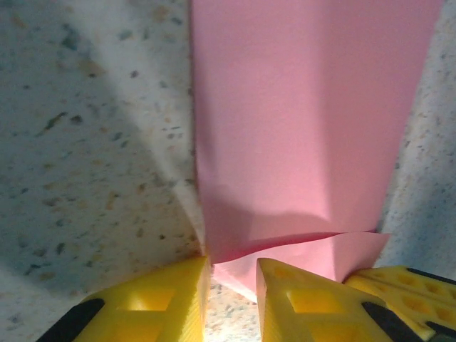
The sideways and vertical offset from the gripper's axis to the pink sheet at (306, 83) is 0.024 m right and 0.057 m up.
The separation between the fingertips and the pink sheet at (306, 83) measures 0.067 m.
